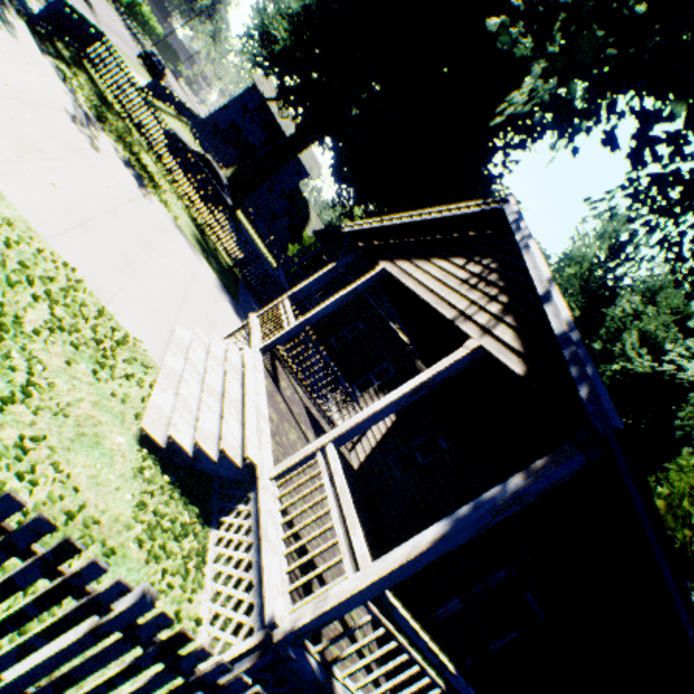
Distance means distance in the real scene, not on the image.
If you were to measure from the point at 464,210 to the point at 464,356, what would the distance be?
13.7 ft

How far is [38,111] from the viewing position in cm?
1092

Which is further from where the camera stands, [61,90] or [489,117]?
[489,117]

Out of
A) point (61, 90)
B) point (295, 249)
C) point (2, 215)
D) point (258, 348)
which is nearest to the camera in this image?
point (2, 215)

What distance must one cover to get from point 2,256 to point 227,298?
444 inches

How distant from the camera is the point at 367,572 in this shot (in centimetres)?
461

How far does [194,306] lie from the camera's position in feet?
42.6

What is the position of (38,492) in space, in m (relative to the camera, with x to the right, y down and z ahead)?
(-2.78, 1.32, 4.42)

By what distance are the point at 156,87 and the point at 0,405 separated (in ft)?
112

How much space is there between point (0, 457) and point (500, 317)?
19.5 ft

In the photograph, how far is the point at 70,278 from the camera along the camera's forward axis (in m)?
7.39

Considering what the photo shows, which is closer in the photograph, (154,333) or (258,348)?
(154,333)

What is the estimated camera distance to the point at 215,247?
71.2 feet

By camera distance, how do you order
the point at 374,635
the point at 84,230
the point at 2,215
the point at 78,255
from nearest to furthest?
1. the point at 374,635
2. the point at 2,215
3. the point at 78,255
4. the point at 84,230

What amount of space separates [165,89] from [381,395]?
2965 cm

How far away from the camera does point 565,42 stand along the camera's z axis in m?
3.95

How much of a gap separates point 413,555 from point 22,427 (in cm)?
390

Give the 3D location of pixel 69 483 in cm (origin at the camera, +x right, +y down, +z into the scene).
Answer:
(-274, 135, 484)

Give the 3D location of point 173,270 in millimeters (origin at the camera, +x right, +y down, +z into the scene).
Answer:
(-4567, -1974, 13148)

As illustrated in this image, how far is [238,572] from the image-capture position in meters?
5.70

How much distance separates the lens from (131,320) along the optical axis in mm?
8662

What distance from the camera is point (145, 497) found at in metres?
5.85
